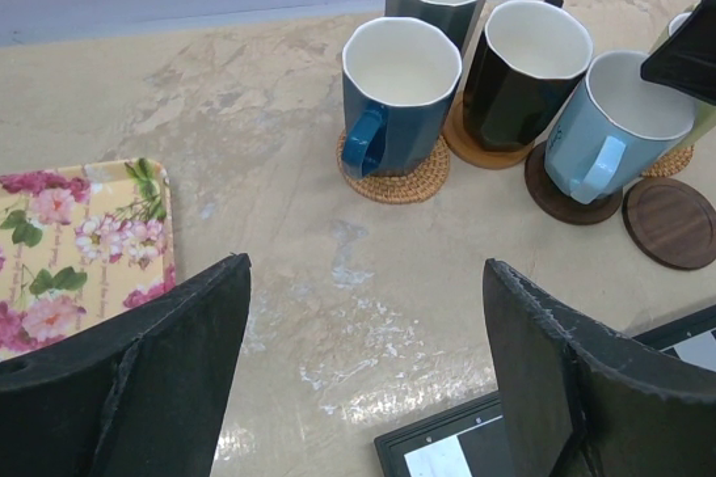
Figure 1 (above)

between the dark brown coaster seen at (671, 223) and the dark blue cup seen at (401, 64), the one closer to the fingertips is the dark blue cup.
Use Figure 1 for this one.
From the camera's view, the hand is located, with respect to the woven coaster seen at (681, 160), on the left.
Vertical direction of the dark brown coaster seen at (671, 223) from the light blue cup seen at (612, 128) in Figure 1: down
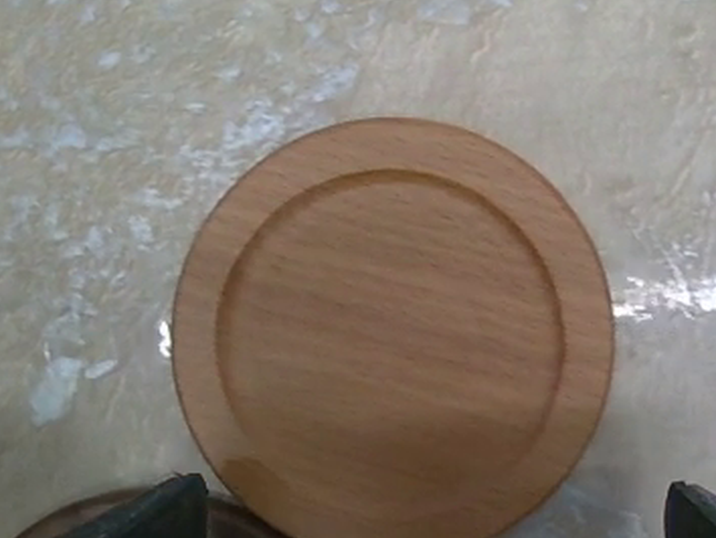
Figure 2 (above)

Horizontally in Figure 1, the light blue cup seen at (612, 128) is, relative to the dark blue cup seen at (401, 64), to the right.
